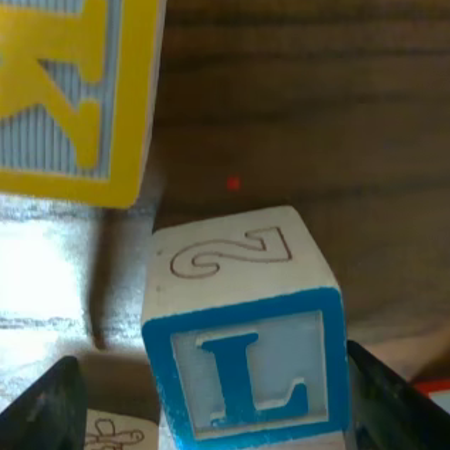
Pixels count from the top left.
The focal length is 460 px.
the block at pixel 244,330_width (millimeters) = 30
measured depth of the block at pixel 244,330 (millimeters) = 68
